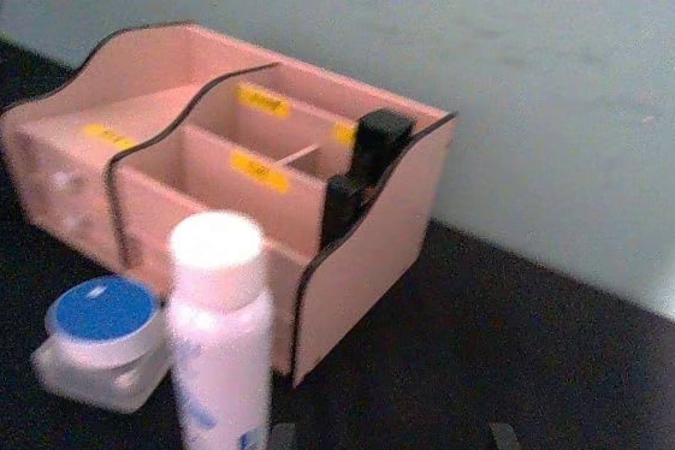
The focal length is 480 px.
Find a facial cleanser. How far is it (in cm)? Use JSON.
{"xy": [220, 348], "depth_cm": 19.2}
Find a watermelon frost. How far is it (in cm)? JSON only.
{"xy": [102, 331], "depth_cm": 24.8}
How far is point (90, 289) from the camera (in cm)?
26.9
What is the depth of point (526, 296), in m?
0.43
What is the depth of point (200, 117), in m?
0.35
